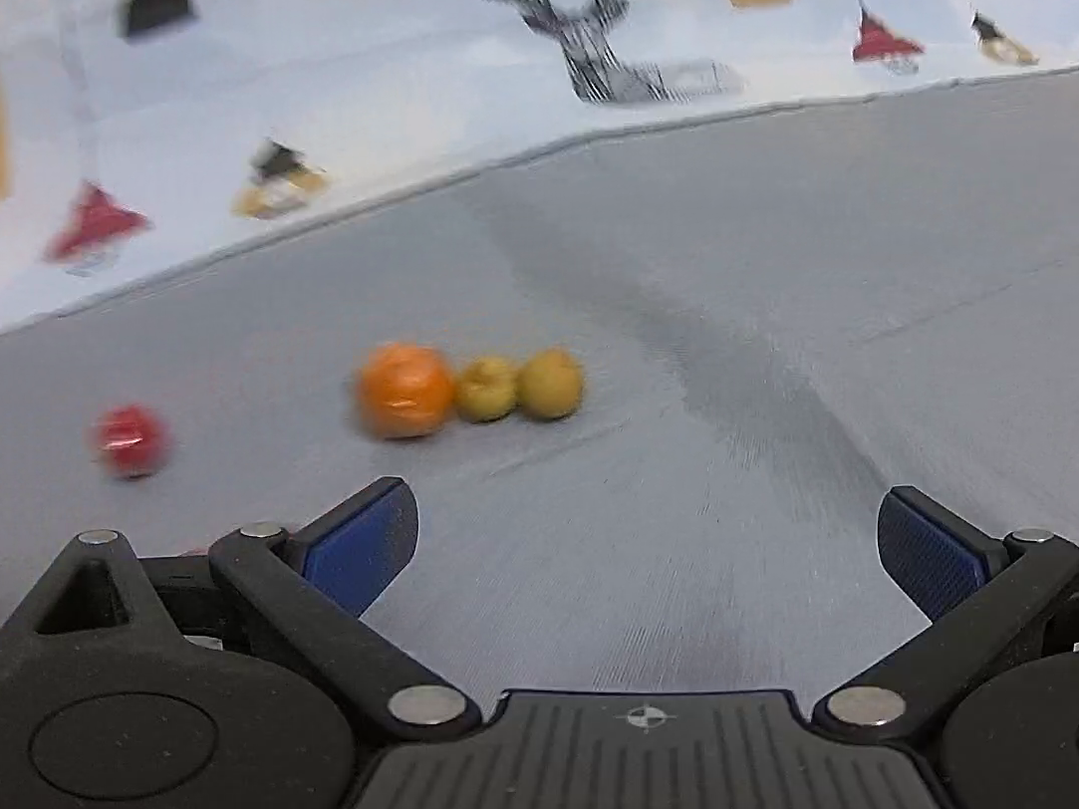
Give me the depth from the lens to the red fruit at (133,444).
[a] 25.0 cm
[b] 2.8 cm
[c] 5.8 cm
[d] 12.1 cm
a
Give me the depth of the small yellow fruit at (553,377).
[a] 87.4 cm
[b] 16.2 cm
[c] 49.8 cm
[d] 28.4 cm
d
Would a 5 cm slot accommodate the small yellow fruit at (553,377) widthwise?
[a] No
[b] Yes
b
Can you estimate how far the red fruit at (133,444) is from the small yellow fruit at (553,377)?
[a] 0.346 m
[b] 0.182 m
b
